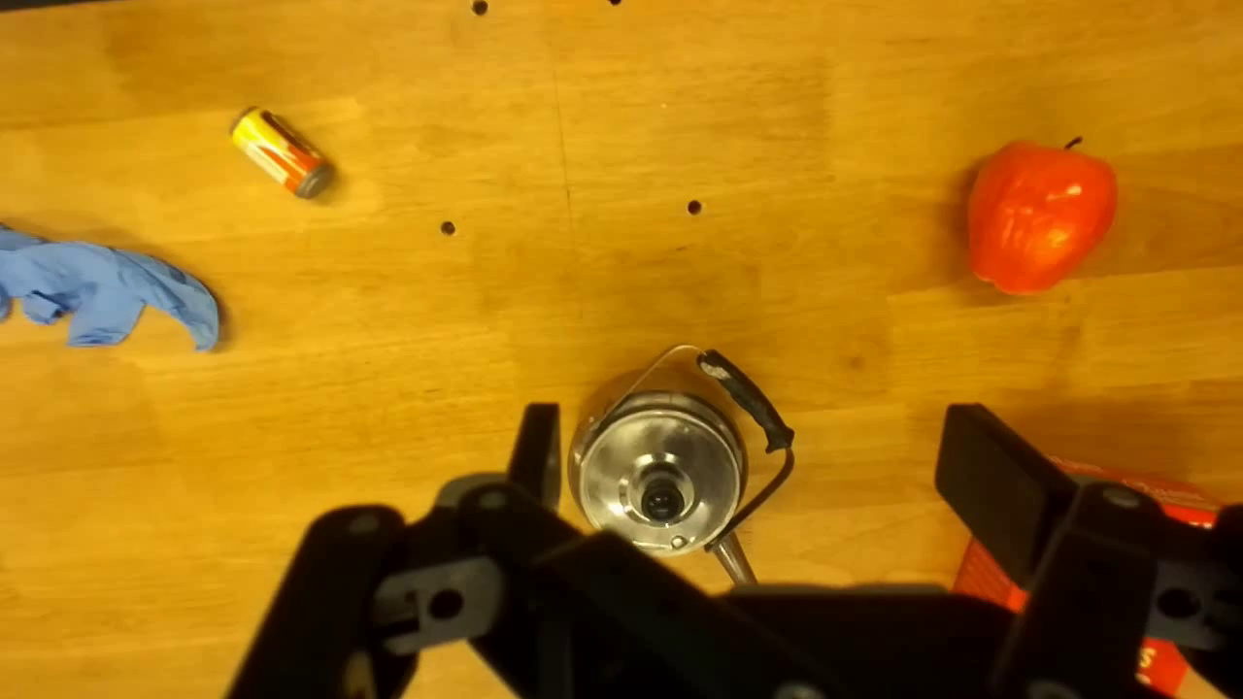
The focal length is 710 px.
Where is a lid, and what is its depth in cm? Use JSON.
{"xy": [662, 469], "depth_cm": 41.8}
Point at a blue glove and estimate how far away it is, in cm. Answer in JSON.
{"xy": [97, 282], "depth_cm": 47.8}
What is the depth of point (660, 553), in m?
0.430
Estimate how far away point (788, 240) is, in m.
0.461
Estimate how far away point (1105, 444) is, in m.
0.490
